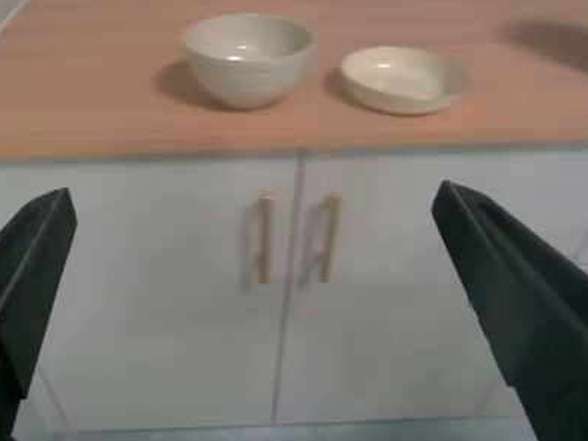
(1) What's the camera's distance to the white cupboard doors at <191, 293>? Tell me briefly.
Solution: Depth: 63.7 cm.
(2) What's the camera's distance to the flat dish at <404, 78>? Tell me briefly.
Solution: Depth: 61.3 cm.
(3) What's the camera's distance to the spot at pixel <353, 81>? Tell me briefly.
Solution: Depth: 54.9 cm.
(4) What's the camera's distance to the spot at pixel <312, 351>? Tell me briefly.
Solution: Depth: 76.2 cm.
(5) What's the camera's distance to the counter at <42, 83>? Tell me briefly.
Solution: Depth: 53.6 cm.
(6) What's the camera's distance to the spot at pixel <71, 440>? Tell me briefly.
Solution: Depth: 92.6 cm.
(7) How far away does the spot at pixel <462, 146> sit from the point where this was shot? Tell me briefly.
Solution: Approximately 54.5 cm.
